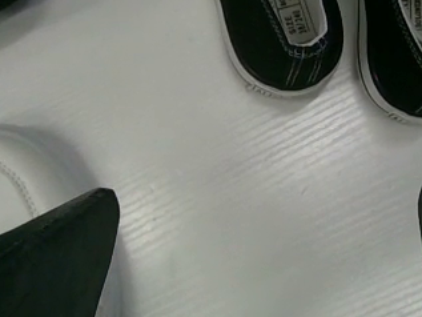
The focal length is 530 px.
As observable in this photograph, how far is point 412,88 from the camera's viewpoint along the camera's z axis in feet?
0.78

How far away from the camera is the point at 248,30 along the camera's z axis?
0.838 feet

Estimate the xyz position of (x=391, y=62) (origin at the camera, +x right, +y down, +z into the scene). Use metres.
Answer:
(0.087, -0.047, 0.243)

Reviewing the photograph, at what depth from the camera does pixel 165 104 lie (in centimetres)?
30.7

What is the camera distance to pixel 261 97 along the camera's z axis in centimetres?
30.0

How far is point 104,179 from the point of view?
1.005 ft

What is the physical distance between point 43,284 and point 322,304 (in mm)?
204

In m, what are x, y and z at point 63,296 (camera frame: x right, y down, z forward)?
(-0.031, 0.030, 0.120)

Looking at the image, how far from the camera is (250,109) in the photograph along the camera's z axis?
0.30 meters

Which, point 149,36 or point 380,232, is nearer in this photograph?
point 380,232

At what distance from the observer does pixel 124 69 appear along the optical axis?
0.31 metres

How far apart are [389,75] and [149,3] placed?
149mm

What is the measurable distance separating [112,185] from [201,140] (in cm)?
5.6

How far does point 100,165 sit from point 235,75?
92mm

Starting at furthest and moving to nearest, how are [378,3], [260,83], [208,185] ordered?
[208,185]
[260,83]
[378,3]

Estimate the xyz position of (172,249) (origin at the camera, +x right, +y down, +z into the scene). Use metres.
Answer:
(-0.020, 0.050, 0.297)

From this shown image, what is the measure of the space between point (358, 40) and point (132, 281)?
0.596ft

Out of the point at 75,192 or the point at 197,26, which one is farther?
the point at 197,26

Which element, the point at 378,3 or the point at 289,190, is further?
the point at 289,190

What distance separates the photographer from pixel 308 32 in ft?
0.83

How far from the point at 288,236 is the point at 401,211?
65 mm

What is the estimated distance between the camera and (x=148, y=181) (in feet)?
0.99

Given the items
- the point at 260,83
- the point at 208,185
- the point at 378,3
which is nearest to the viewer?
the point at 378,3
